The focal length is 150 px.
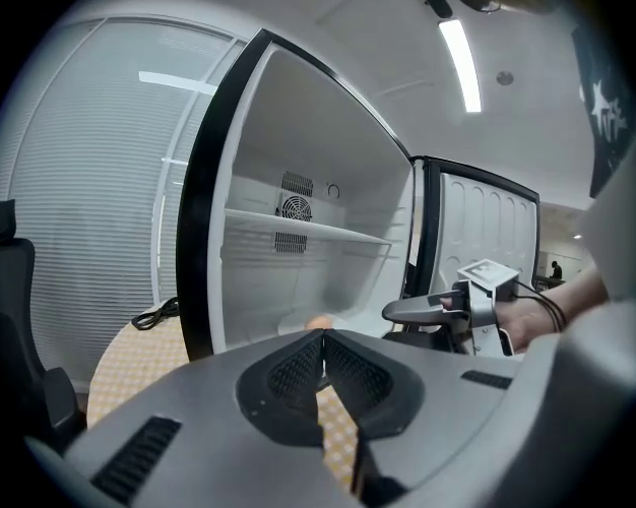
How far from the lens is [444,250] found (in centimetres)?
29.7

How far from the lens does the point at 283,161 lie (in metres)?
0.32

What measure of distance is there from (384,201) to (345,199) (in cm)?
13.1

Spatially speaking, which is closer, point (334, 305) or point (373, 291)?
point (373, 291)

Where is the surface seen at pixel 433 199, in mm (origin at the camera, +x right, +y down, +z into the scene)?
(261, -124, 290)

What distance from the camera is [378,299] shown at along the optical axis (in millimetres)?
381

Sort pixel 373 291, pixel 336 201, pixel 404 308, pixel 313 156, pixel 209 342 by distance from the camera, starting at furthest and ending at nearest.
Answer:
pixel 336 201 → pixel 373 291 → pixel 313 156 → pixel 404 308 → pixel 209 342

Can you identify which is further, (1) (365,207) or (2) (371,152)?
(1) (365,207)

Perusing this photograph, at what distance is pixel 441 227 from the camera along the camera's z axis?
0.29m

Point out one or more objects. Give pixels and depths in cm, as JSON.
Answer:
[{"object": "egg", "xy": [319, 322], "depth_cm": 27.1}]

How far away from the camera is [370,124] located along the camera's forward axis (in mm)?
210

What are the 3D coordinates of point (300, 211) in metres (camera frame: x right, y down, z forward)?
(-0.044, -0.106, 0.374)

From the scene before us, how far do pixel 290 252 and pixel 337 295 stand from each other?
21.4 cm

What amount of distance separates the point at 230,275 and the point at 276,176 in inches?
9.63

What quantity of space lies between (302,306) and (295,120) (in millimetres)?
429

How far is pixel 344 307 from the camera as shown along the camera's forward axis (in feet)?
1.46

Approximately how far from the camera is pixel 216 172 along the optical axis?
9.1 cm

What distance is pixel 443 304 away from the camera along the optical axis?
0.15 meters
